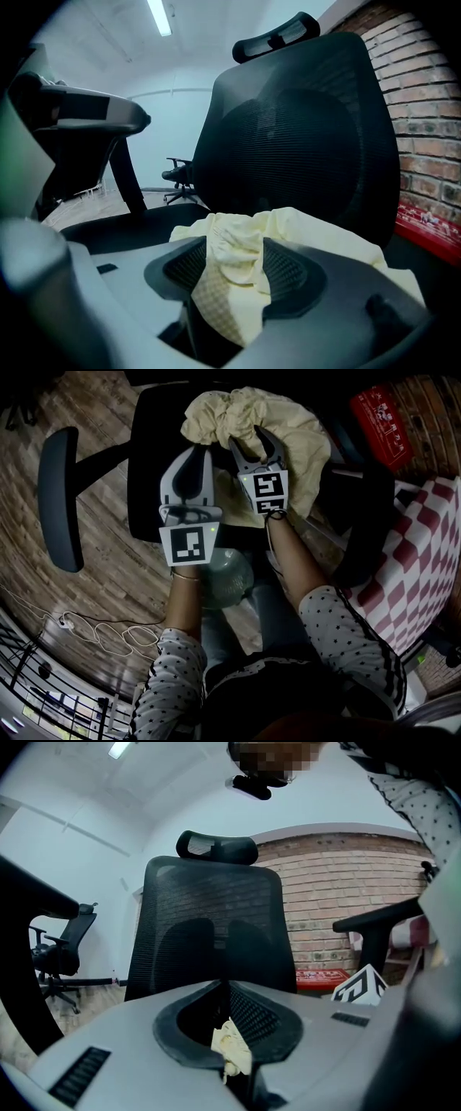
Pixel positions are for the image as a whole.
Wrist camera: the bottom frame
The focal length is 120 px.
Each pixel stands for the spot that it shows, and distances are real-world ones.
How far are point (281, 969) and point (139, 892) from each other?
204.0 centimetres

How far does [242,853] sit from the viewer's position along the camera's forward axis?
18.65 inches

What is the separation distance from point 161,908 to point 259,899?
314 mm

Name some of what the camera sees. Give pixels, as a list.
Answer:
- yellow cloth (231, 1045)

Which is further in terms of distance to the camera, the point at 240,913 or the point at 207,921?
the point at 240,913

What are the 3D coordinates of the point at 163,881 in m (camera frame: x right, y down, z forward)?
(-0.221, -0.149, 0.337)

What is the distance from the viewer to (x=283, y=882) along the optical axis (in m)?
0.71

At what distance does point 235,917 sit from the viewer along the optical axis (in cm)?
34.2

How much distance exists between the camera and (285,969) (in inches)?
12.54

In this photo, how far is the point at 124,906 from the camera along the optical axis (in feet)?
4.64

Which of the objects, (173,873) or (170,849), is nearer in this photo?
(173,873)

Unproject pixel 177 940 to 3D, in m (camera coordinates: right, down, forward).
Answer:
(-0.130, 0.035, 0.273)

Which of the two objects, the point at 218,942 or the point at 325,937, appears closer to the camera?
the point at 218,942

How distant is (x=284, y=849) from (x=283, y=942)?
0.76m

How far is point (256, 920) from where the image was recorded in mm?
359

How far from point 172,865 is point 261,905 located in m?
0.36

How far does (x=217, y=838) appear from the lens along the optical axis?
1.615ft

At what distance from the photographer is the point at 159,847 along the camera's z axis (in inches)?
52.69
